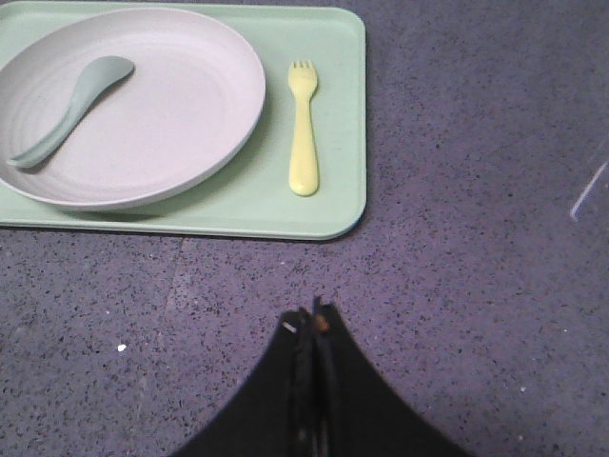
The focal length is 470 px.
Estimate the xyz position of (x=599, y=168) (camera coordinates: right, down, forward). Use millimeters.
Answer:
(229, -37, 363)

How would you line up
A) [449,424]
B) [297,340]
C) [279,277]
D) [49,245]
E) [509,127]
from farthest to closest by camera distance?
[509,127] → [49,245] → [279,277] → [449,424] → [297,340]

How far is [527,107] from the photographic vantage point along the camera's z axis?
403 millimetres

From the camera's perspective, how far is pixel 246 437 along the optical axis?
0.065m

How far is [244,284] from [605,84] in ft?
1.191

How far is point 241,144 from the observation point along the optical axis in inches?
13.78

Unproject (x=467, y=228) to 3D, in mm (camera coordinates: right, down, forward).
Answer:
(118, 8, 334)

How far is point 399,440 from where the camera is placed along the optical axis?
0.208 feet

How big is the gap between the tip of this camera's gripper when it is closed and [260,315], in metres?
0.188

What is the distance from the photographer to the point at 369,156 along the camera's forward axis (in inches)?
14.80

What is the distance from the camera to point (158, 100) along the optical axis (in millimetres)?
411

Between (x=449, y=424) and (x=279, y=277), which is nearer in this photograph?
(x=449, y=424)

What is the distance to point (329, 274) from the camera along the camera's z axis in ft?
1.034

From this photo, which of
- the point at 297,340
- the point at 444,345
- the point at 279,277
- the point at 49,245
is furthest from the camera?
the point at 49,245

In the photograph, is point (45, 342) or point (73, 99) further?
point (73, 99)

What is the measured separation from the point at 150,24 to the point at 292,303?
0.307 m

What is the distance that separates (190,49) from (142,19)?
0.176 ft

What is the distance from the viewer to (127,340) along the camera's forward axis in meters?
0.292

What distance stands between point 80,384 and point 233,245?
4.93 inches

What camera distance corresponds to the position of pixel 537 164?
0.367 m

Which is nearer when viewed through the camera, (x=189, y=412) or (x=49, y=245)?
(x=189, y=412)

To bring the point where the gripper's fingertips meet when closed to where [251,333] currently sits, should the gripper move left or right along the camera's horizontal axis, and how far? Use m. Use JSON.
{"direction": "left", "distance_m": 0.034}

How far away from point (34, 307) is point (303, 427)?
0.955 ft

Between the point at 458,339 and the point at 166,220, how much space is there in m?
0.212

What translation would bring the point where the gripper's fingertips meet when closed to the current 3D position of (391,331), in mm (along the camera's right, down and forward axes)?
(53, 39, 175)

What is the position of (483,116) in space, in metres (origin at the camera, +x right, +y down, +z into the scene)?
(0.154, -0.085, 0.399)

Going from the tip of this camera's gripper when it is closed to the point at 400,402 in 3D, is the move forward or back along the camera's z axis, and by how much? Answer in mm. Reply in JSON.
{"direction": "back", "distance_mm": 42}
